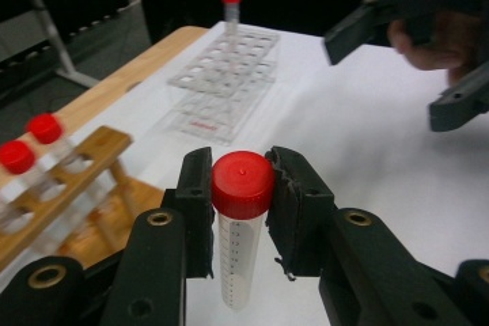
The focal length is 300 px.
How much is the width of the red screw cap at 15,156 in cm? Reply in plain English. To grasp the red screw cap at 15,156, the gripper must open about 2.2 centimetres.
For this image, determine the depth of the red screw cap at 15,156. Give it in cm. Reply in plain English. Measured from the camera, the red screw cap at 15,156 is 17.9 centimetres away.
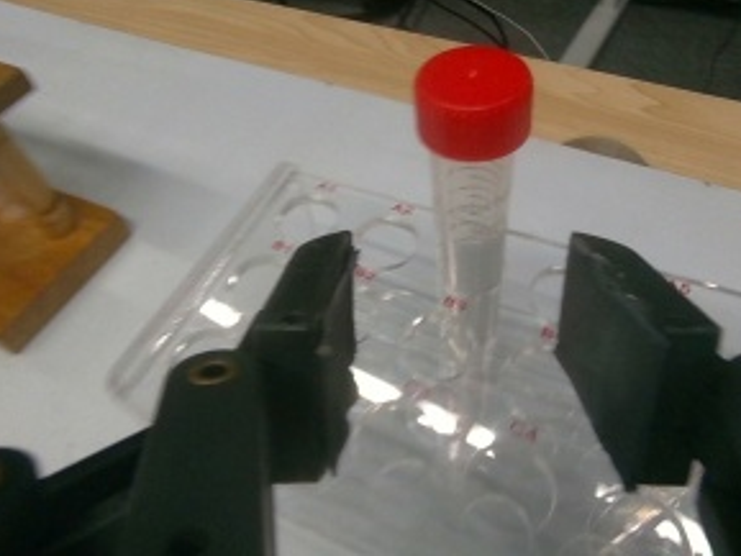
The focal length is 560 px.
How much is the width of the red cap at 475,80 in cm? Reply in plain English. To grasp the red cap at 475,80, the gripper must open about 1.9 centimetres.
For this image, determine the depth of the red cap at 475,80. Give it in cm. Reply in plain English. Measured from the camera, the red cap at 475,80 is 9.4 centimetres away.
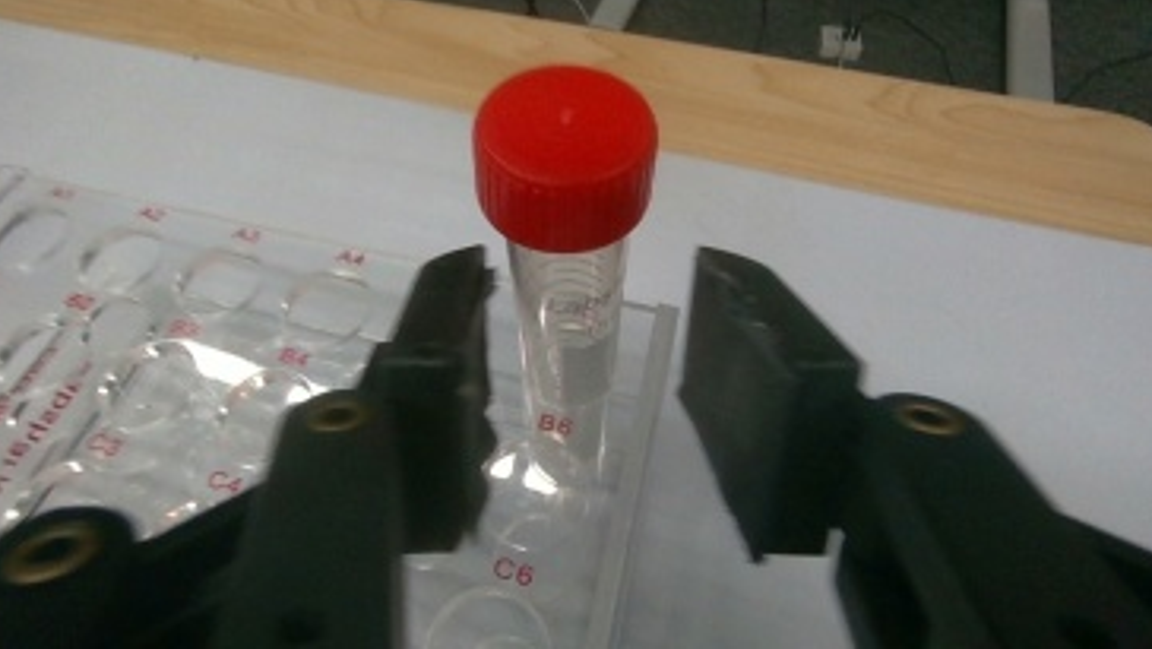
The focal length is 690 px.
For this image, determine the depth of the red cap at 564,125. Give it in cm. Reply in plain English. Measured from the camera, the red cap at 564,125 is 7.6 centimetres away.
